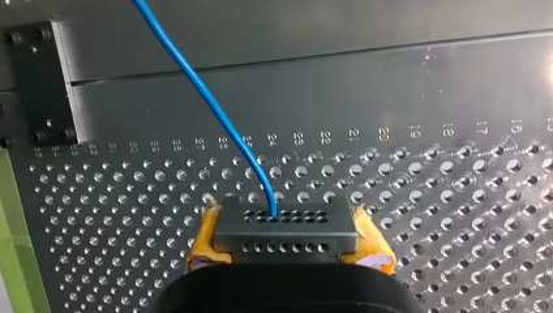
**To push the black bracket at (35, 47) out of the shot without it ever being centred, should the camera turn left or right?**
right

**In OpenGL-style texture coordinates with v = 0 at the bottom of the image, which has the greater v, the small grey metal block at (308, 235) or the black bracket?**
the black bracket

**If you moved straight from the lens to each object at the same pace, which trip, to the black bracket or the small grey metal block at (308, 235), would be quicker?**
the small grey metal block

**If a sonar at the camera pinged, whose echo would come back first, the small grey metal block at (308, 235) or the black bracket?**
the small grey metal block

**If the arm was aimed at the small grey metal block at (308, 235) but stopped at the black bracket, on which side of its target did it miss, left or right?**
left

